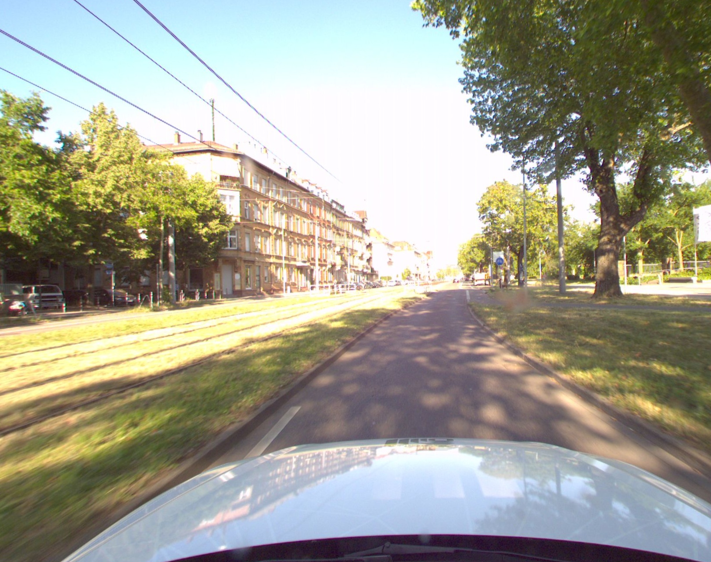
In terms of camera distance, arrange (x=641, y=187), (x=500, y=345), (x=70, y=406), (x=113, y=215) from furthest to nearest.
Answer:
(x=113, y=215) → (x=641, y=187) → (x=500, y=345) → (x=70, y=406)

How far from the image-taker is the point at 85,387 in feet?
19.9

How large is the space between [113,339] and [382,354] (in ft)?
22.9

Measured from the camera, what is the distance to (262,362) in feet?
22.9

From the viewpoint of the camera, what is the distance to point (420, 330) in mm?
12638

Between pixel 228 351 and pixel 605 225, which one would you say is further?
pixel 605 225

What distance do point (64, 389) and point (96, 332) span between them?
9298mm

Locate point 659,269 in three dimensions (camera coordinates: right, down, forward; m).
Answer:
(30.22, -1.09, 37.99)

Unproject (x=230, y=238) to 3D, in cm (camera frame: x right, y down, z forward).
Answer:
(-1339, -469, 4910)

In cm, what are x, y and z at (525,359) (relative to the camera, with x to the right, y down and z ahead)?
(327, 149, 767)

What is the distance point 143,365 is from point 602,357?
303 inches

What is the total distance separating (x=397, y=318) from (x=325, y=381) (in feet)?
34.1

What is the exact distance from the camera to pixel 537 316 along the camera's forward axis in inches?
533

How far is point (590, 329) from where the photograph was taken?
9.89 metres

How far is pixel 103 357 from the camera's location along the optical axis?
339 inches

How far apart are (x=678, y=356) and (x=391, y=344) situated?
5.88 meters

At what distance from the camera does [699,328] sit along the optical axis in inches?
319

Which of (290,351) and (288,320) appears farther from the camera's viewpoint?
(288,320)

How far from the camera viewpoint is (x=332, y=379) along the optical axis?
6.72 m

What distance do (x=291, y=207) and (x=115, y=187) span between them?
3376 cm

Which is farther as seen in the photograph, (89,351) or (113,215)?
(113,215)

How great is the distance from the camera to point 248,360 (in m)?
7.40

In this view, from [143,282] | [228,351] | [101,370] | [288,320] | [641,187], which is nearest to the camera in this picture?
[101,370]
